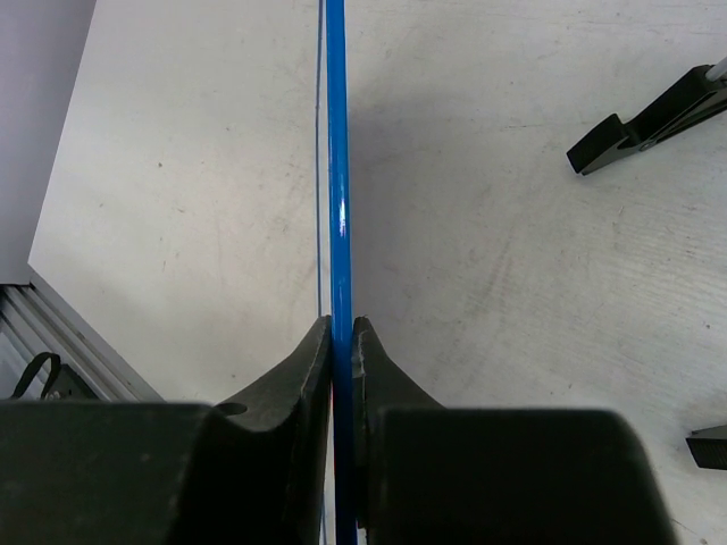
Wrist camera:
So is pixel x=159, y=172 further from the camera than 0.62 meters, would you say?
No
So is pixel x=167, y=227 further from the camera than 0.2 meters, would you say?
Yes
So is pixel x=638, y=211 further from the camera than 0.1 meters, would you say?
Yes
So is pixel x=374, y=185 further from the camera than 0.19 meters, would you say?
Yes
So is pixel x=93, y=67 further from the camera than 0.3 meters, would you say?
Yes
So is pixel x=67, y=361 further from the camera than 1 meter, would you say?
No
